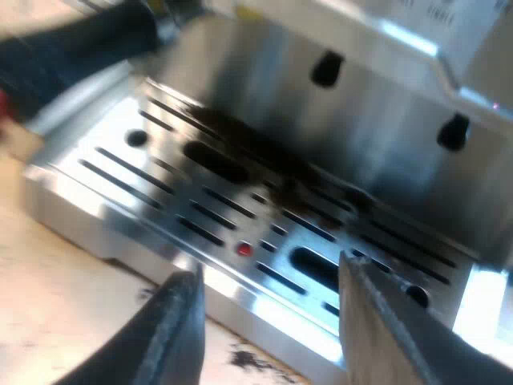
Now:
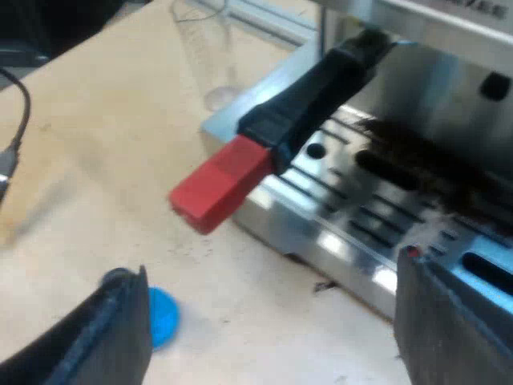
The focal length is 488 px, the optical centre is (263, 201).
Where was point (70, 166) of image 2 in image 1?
out of view
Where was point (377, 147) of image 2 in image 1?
[207, 136]
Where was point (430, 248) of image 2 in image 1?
[260, 244]
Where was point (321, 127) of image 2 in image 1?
[143, 110]
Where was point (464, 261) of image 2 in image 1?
[293, 256]
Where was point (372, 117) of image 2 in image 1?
[201, 104]
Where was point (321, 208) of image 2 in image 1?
[144, 204]
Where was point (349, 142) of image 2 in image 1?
[174, 130]
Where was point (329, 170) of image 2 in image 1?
[153, 161]
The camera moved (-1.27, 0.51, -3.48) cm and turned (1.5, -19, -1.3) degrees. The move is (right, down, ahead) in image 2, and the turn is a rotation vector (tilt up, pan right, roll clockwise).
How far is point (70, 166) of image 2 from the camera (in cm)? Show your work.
In image 1: out of view, so can't triangulate
Depth by eye ≈ 51.2 cm
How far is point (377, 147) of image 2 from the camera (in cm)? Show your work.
In image 1: (207, 136)
Lens distortion: small
Without the rotation = (207, 136) rotated by (-1.5, 19, 1.3) degrees = (372, 149)
Disparity in x = 372 − 377 = -5 px, too small to triangulate
Depth by eye ≈ 40.6 cm
